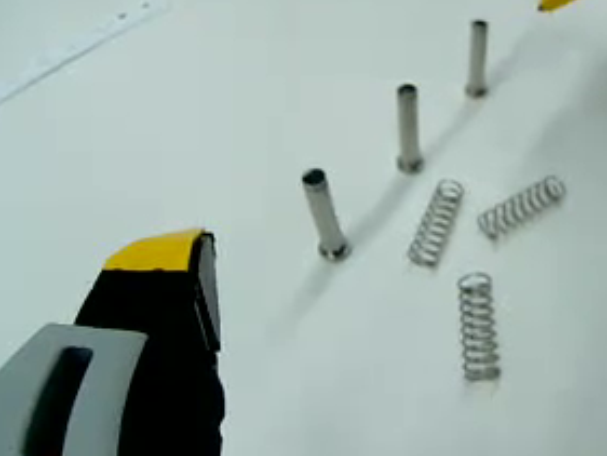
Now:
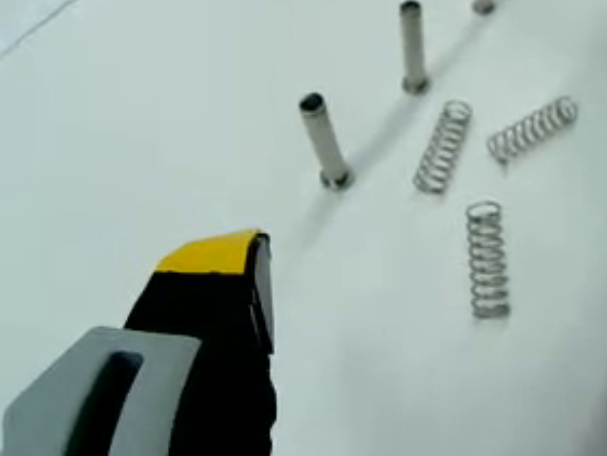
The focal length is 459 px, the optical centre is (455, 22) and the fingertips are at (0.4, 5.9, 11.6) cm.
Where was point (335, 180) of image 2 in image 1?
[333, 251]
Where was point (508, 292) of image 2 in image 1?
[498, 357]
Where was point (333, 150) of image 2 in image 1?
[332, 223]
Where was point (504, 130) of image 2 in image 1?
[494, 207]
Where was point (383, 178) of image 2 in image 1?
[379, 250]
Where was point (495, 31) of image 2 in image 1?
[487, 113]
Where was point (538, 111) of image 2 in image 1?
[527, 189]
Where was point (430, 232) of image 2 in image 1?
[423, 302]
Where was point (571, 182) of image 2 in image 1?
[559, 256]
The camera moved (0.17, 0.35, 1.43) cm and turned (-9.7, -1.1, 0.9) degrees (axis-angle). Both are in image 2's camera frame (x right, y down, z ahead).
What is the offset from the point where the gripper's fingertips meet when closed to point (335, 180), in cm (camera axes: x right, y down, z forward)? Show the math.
Same point in image 1: (333, 251)
Lens distortion: too large to triangulate
Estimated depth ≈ 20.8 cm
Right of the camera ≈ -5.8 cm
Down from the camera ≈ 7.7 cm
Offset = (right, down, depth) − fingertips = (-5.8, 7.7, 20.8) − (0.4, 5.9, 11.6) = (-6.2, 1.8, 9.2) cm
Is that point where the fingertips would close? no
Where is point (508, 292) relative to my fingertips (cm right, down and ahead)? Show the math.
Same point in image 1: (498, 357)
Lens distortion: too large to triangulate
Estimated depth ≈ 17.0 cm
Right of the camera ≈ 2.2 cm
Down from the camera ≈ 11.5 cm
Offset = (right, down, depth) − fingertips = (2.2, 11.5, 17.0) − (0.4, 5.9, 11.6) = (1.8, 5.6, 5.4) cm
Is that point where the fingertips would close? no
